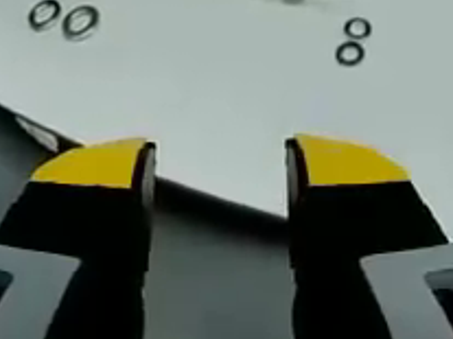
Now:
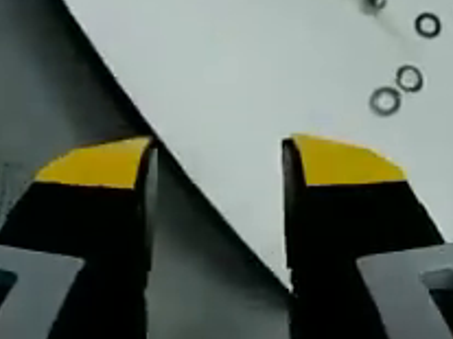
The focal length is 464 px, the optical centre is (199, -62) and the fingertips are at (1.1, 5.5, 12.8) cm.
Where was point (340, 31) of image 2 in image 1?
[279, 26]
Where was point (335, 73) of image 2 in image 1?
[291, 56]
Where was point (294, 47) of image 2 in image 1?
[248, 57]
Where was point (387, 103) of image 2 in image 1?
[351, 54]
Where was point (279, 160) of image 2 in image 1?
[284, 158]
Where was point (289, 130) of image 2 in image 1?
[289, 130]
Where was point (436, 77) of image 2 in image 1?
[378, 18]
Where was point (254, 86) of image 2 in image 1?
[235, 103]
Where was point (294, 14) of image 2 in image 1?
[235, 34]
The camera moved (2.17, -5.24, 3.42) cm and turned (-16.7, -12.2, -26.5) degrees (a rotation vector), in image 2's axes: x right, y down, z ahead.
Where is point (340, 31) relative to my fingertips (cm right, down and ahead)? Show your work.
Same point in image 1: (279, 26)
Lens distortion: small
Without the rotation = (279, 26) rotated by (16.7, 12.2, 26.5) degrees = (361, -55)
Parallax in y = -55 - 31 = -86 px
Pixels from centre = -55 - (-62) = 7 px
Depth = (focal length * move down - pixels from centre * move ahead) / parallax = (464 * (-5.24) - 7 * 3.42) / (-86) = (-2431.36 - 23.94) / (-86) = -2455.3 / (-86) = 28.6 cm
Right of the camera ≈ 9.1 cm
Down from the camera ≈ 6.0 cm
From the fingertips = (right, down, depth) - fingertips = (9.1, 6.0, 28.6) - (1.1, 5.5, 12.8) = (8.0, 0.5, 15.8) cm
Between the fingers? no
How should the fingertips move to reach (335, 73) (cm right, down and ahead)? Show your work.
Same point in image 1: (291, 56)
Lens distortion: significant, but it mostly cancels in the depth
Without the rotation = (291, 56) rotated by (16.7, 12.2, 26.5) degrees = (356, -23)
Parallax in y = -23 - 73 = -96 px
Pixels from centre = -23 - (-62) = 39 px
Depth = (focal length * move down - pixels from centre * move ahead) / parallax = (464 * (-5.24) - 39 * 3.42) / (-96) = (-2431.36 - 133.38) / (-96) = -2564.74 / (-96) = 26.7 cm
Right of the camera ≈ 8.4 cm
Down from the camera ≈ 8.3 cm
From the fingertips = (right, down, depth) - fingertips = (8.4, 8.3, 26.7) - (1.1, 5.5, 12.8) = (7.3, 2.8, 13.9) cm
Between the fingers? no
